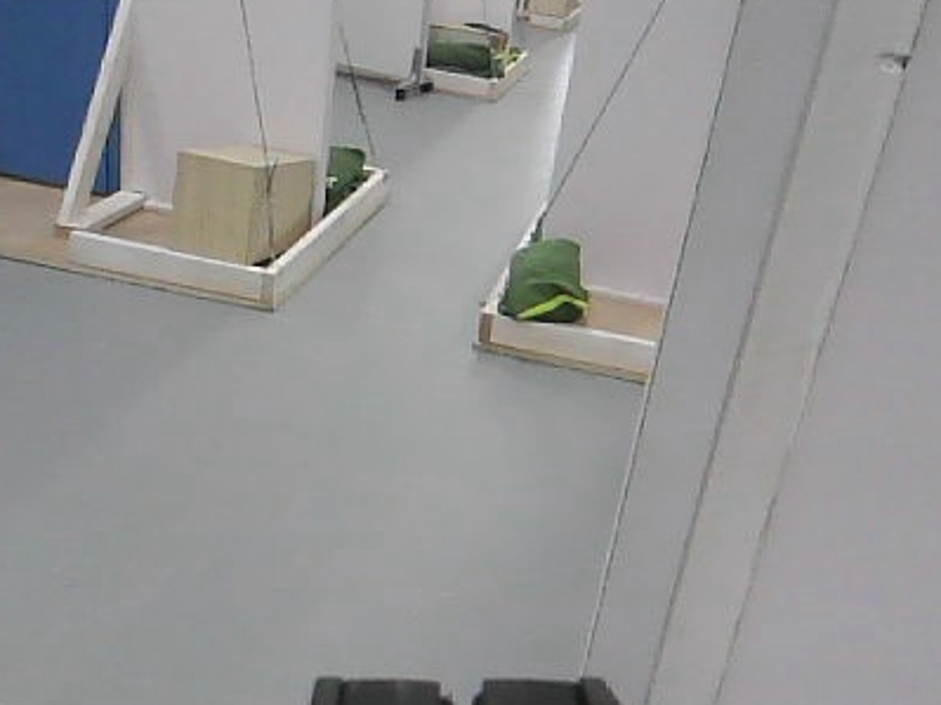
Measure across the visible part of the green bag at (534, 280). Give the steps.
Physical size ≈ 18.7 cm
Endpoints: (508, 280), (581, 280)
Size in the image = 581 − 508 = 73 px
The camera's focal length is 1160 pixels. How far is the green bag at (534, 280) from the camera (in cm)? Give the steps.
Distance from the camera = focal length × physical size / size in the image = 1160 × 18.7 / 73 = 297.2 cm
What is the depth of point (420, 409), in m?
2.500
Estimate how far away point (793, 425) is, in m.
0.491
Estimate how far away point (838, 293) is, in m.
0.467
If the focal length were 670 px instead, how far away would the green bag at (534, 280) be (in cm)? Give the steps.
Distance from the camera = focal length × physical size / size in the image = 670 × 18.7 / 73 = 171.6 cm
